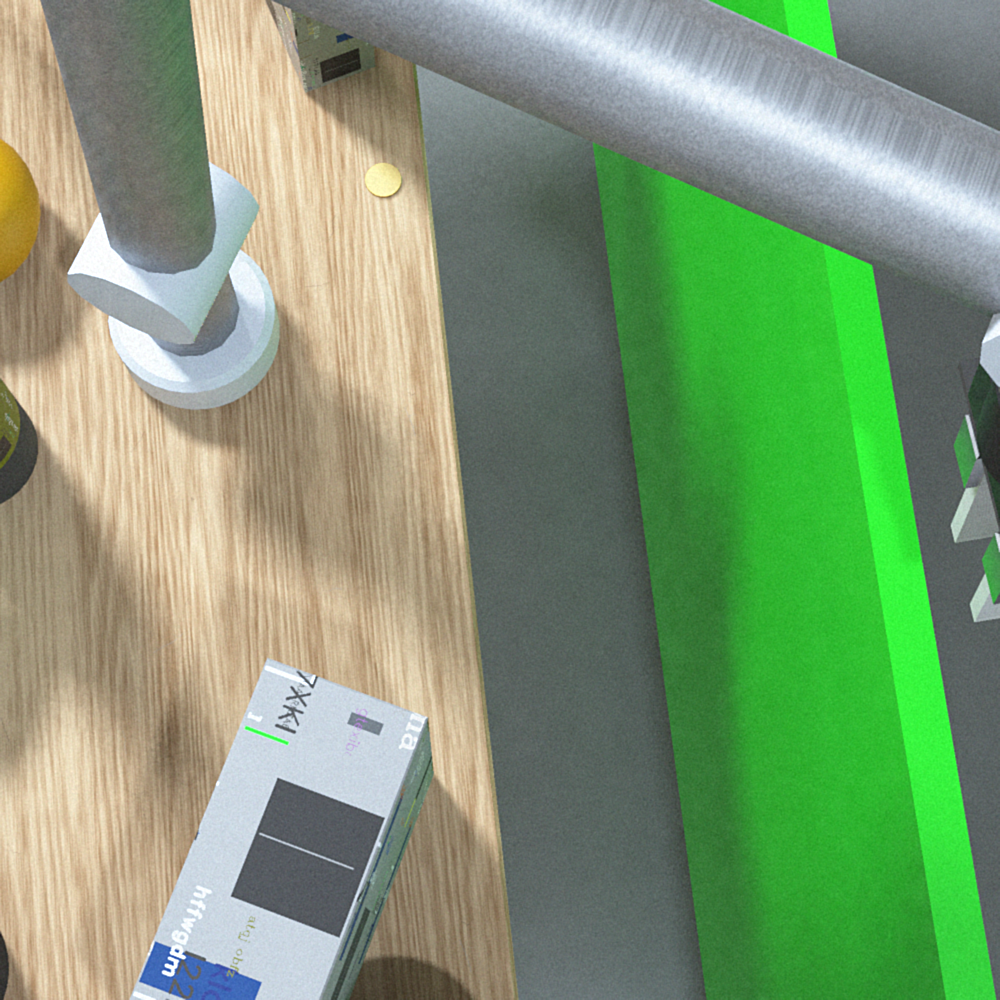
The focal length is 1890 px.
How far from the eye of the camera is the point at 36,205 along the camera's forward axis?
897mm

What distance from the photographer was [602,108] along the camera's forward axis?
492 mm

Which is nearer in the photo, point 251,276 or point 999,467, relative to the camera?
point 999,467

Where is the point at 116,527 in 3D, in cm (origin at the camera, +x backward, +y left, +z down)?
(-90.2, 18.3, 1.3)

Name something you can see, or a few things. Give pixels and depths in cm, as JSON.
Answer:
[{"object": "coin", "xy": [383, 180], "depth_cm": 94.7}]

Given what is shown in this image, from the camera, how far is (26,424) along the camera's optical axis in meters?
0.888

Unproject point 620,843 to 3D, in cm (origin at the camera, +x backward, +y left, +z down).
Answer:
(-151.3, -9.6, 27.5)

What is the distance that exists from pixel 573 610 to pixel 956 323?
0.418 meters

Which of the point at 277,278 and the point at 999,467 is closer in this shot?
the point at 999,467

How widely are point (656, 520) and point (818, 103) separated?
3.317 feet

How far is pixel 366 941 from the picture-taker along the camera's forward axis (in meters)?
0.818

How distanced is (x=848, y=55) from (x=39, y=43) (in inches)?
36.33

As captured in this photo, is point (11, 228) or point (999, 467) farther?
point (11, 228)

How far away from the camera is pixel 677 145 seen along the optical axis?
1.624 feet

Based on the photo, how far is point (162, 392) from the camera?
0.895 meters

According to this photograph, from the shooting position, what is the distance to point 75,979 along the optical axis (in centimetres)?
85.0

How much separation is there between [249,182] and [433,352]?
0.129 m

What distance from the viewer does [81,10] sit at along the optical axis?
554 mm
